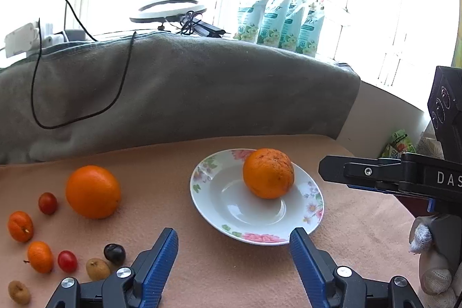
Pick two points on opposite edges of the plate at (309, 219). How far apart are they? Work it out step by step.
True size ≈ 17.2 cm
Opposite edges: (190, 177), (321, 220)
Size in the image = √((321 − 190)² + (220 − 177)²) = 138 px
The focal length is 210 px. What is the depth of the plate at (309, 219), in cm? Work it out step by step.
Distance from the camera = focal length × true size / size in the image = 210 × 17.2 / 138 = 26.2 cm
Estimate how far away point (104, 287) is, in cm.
6.0
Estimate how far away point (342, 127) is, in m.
0.478
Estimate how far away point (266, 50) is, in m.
0.297
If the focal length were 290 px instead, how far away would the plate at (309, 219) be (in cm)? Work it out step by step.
Distance from the camera = focal length × true size / size in the image = 290 × 17.2 / 138 = 36.1 cm
